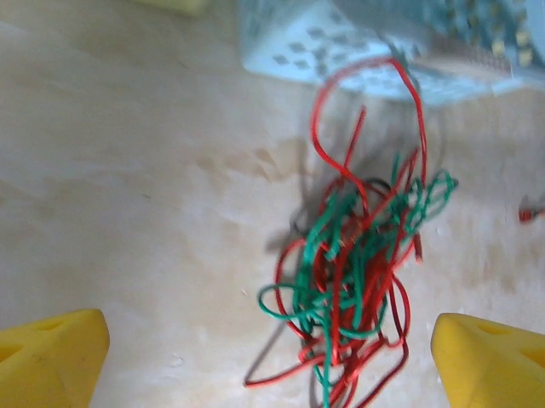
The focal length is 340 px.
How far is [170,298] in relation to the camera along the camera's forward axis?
0.165 m

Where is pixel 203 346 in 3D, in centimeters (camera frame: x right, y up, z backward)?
(-3.3, -7.2, -17.1)

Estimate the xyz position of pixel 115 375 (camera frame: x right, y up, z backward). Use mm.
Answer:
(-68, -76, -149)

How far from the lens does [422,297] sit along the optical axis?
261 mm

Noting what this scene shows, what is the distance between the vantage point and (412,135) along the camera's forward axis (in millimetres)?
274

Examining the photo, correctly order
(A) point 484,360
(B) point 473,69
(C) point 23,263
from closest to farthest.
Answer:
(A) point 484,360, (C) point 23,263, (B) point 473,69

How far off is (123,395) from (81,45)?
0.163 metres

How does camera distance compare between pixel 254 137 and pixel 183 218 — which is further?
pixel 254 137

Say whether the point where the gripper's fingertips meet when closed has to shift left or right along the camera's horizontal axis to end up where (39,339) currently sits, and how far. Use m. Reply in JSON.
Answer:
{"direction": "left", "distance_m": 0.050}

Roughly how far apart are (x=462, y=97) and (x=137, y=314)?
278 mm

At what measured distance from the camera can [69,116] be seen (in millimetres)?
150

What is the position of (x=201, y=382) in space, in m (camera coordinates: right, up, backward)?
(-0.033, -0.089, -0.169)

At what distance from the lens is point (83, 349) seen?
3.28 inches

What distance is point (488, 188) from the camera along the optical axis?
12.85 inches

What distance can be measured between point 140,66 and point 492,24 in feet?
0.854

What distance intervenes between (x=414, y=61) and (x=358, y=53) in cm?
2.9

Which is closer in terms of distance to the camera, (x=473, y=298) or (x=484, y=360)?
(x=484, y=360)

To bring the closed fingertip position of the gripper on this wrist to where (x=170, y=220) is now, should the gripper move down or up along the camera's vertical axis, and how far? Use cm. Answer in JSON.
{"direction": "up", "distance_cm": 2.7}

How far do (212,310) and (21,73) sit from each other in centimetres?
14.0

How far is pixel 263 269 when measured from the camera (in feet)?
0.632

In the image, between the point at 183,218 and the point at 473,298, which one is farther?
the point at 473,298

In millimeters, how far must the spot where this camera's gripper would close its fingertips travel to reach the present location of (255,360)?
105

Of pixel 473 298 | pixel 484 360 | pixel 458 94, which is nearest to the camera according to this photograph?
pixel 484 360

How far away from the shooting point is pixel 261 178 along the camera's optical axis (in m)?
0.198

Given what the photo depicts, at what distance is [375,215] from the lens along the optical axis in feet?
0.663

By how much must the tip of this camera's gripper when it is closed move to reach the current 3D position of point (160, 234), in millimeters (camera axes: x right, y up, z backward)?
(-53, 21, -72)

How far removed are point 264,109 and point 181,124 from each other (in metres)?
0.053
